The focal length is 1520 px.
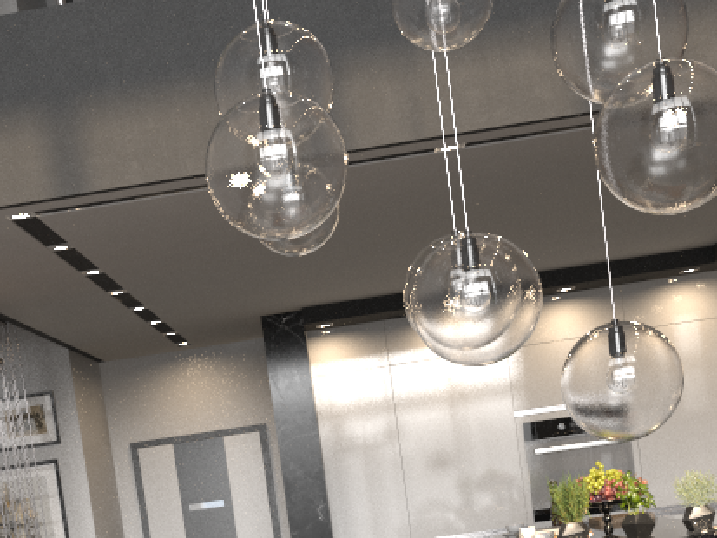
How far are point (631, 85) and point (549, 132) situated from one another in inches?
113

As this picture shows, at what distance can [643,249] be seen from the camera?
9.09 m

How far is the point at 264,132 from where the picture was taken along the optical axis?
2524 mm

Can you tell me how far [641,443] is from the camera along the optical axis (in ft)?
32.0

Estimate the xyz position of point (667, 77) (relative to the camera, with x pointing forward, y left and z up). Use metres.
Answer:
(2.54, -0.47, 0.28)

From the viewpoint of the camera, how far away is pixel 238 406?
10832 millimetres

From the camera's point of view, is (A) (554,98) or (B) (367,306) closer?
(A) (554,98)

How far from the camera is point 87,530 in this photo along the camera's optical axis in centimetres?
953

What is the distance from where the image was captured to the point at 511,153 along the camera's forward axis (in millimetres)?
5646

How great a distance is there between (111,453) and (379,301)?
8.40 feet

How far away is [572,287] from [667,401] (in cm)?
657

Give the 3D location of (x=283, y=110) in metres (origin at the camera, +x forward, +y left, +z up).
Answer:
(2.55, 0.12, 0.24)

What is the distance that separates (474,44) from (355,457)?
16.1ft

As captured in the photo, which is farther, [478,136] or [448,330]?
[478,136]

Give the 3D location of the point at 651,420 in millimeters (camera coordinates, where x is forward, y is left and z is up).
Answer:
(3059, -576, -298)

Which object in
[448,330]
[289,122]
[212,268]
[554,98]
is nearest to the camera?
[289,122]

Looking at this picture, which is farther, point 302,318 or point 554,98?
point 302,318

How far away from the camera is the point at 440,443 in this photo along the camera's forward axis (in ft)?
32.0

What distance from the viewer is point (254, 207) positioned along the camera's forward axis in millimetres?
2540

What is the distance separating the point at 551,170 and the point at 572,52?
3257 millimetres

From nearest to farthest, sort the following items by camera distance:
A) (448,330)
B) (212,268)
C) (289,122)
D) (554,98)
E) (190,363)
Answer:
(289,122)
(448,330)
(554,98)
(212,268)
(190,363)

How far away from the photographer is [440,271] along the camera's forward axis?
9.16ft

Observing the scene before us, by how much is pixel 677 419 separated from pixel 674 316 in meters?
0.63
